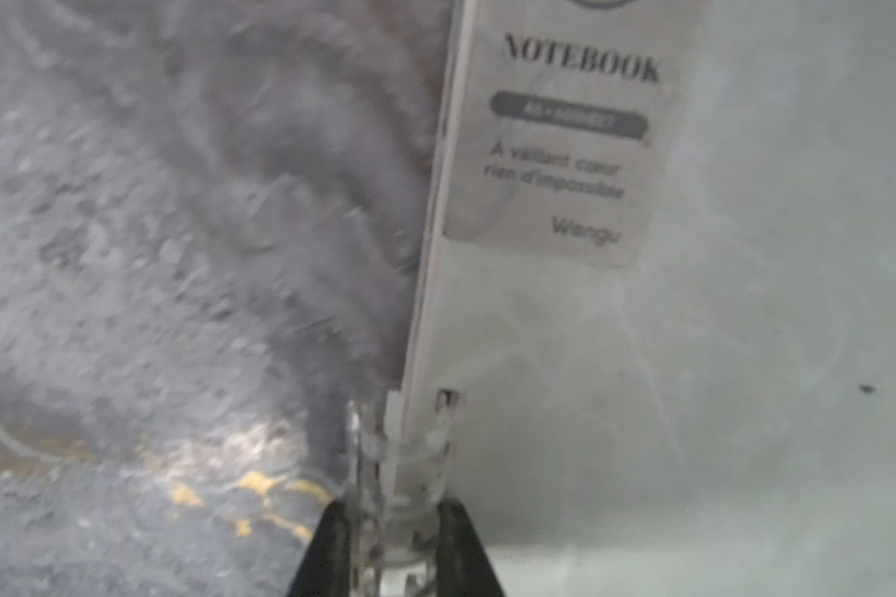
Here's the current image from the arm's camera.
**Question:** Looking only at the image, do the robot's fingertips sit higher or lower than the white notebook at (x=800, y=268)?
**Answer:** lower

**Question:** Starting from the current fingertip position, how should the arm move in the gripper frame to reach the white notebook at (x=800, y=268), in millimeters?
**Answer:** right: 64 millimetres, up: 47 millimetres, forward: 10 millimetres

